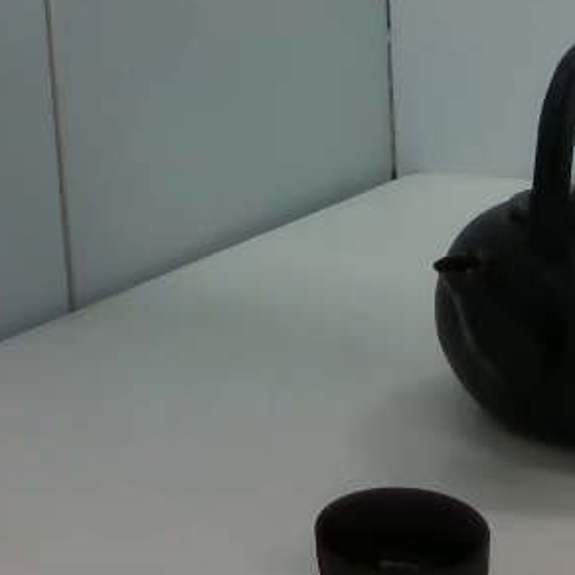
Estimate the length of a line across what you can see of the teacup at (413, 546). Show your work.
Real span ~ 5.0 cm
Endpoints: (317, 546), (489, 546)
Span in the image = 489 - 317 = 172 px
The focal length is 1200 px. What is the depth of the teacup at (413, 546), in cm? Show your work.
Depth = focal length * real span / span in the image = 1200 * 5.0 / 172 = 34.9 cm
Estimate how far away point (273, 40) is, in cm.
84.0
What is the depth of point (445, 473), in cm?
45.6
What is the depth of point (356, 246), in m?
0.789
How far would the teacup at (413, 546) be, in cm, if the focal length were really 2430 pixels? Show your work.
Depth = focal length * real span / span in the image = 2430 * 5.0 / 172 = 70.6 cm
